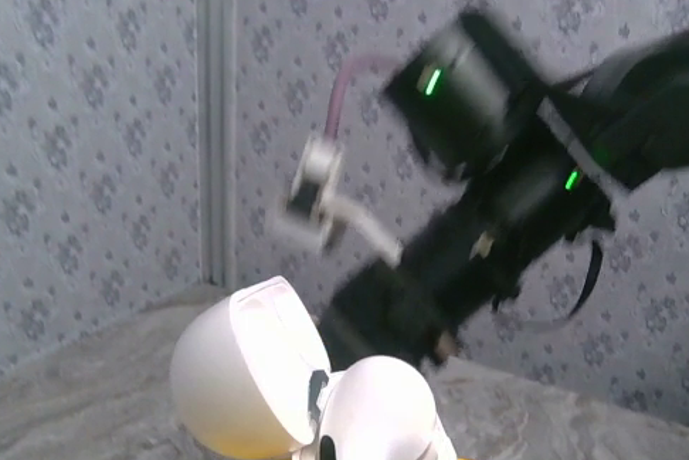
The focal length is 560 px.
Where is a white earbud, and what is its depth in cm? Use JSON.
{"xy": [379, 419], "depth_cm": 7.2}
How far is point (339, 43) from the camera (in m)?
0.74
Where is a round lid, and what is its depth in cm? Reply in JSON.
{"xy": [247, 357], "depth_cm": 6.3}
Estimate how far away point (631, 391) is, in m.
0.71
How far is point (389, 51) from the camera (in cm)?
71.2
